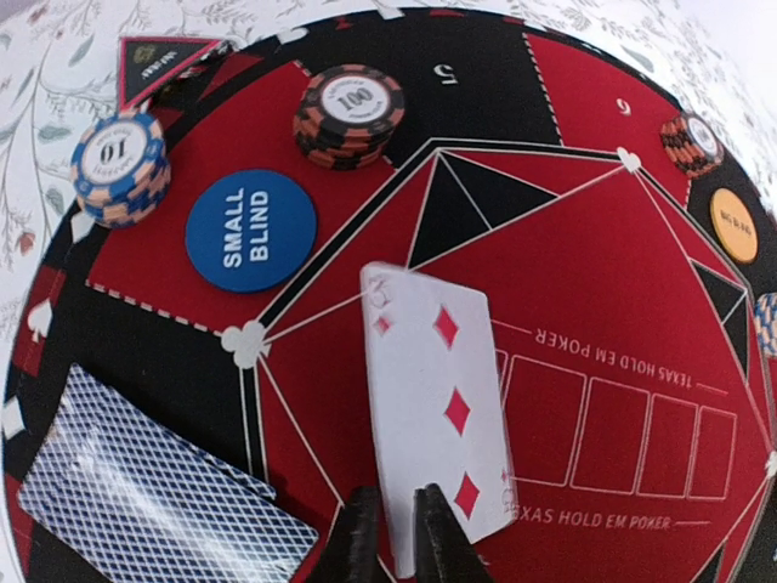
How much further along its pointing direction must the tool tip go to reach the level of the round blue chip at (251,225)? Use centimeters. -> 7.6
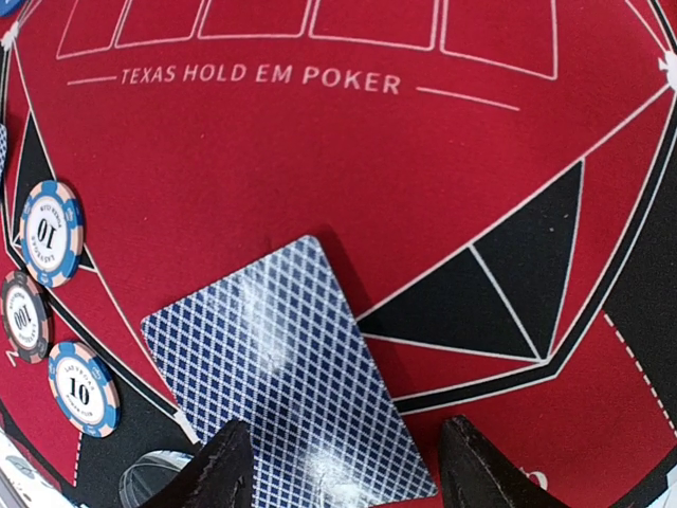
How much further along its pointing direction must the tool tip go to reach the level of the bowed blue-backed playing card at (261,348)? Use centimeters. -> 1.1
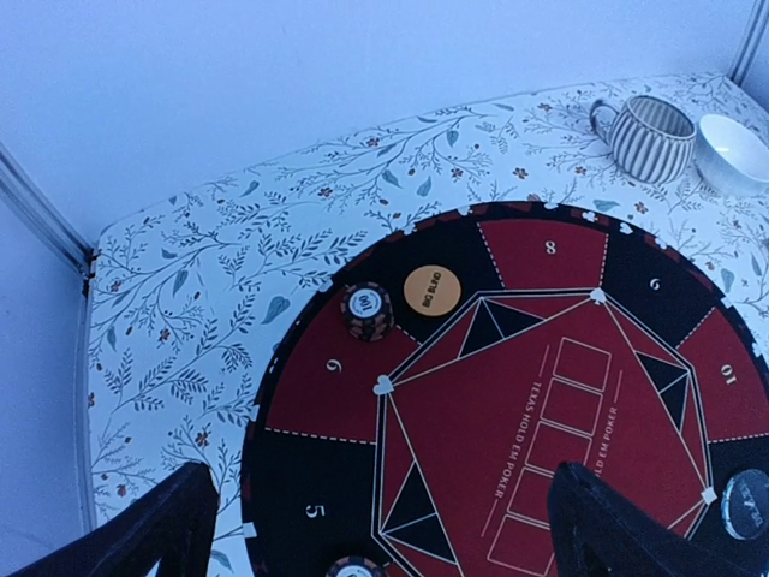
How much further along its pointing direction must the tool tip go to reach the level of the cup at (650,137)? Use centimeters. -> 31.0
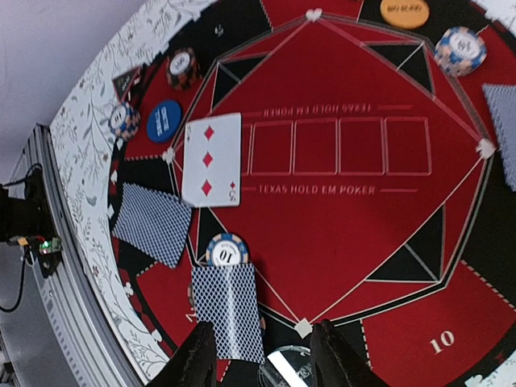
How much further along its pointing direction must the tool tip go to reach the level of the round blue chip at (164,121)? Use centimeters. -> 21.9
